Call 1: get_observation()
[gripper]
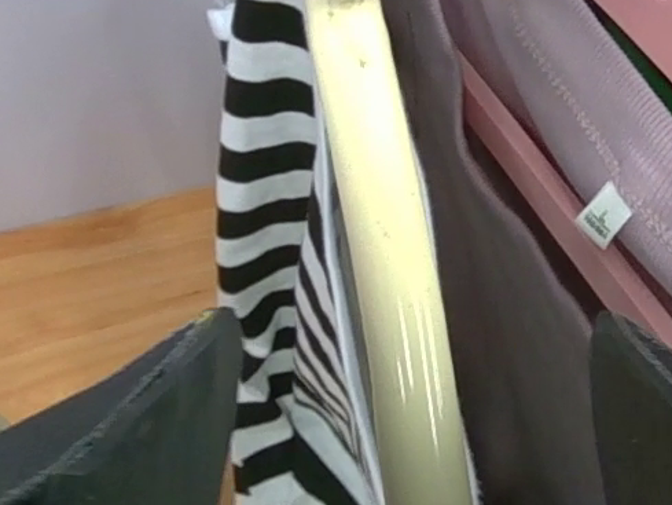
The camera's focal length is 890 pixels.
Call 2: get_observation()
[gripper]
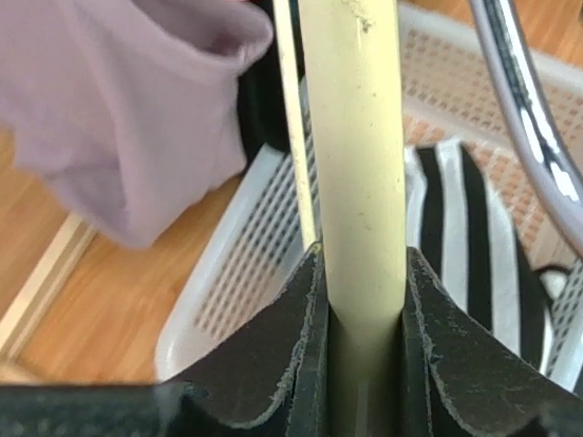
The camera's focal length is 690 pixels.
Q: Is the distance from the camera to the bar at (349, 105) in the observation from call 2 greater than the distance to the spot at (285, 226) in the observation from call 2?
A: no
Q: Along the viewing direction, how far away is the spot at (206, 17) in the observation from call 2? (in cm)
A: Approximately 30.5 centimeters.
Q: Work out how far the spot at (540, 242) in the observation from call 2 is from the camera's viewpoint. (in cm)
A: Approximately 57.3 centimeters.
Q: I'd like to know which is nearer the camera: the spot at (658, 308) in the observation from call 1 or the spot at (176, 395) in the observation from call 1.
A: Going with the spot at (176, 395) in the observation from call 1.
